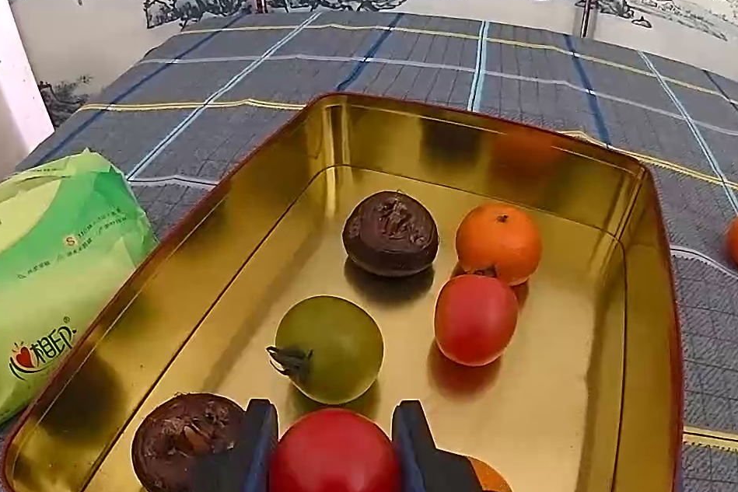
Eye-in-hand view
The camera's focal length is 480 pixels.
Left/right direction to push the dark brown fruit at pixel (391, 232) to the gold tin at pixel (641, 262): right.
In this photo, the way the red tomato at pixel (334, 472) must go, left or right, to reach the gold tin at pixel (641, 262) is right.
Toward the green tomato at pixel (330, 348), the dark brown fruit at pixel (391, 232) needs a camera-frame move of 0.025 m to the left, 0.043 m down and 0.047 m back.
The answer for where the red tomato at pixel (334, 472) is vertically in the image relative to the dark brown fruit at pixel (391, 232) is down.
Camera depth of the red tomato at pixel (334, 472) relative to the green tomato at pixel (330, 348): closer.
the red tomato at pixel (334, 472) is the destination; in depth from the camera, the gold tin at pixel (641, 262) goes closer
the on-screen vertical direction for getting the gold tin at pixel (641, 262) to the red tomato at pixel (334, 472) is down
